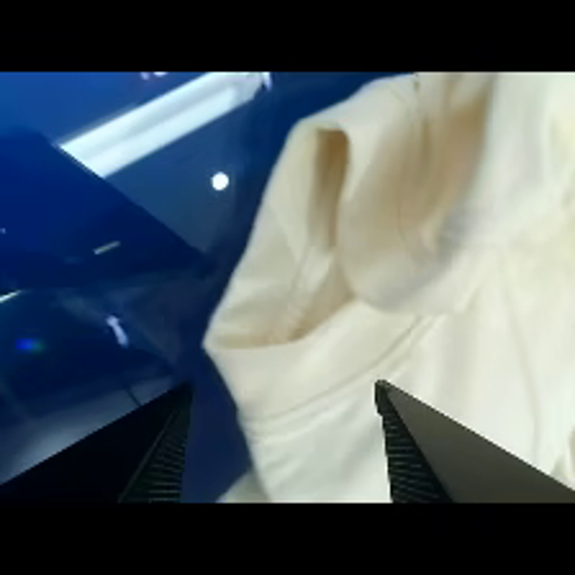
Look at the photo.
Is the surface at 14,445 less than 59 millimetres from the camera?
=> No.
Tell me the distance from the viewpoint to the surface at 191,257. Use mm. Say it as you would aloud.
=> One hundred fifty-six millimetres.
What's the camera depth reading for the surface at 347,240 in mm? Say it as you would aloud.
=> One hundred seventy-four millimetres.
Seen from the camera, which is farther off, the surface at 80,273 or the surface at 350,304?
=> The surface at 350,304.
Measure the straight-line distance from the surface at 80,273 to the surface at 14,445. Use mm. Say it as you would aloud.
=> Forty-five millimetres.
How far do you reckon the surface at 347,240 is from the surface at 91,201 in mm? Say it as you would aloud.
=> Seventy-four millimetres.
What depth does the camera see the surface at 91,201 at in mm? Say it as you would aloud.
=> One hundred thirty-two millimetres.
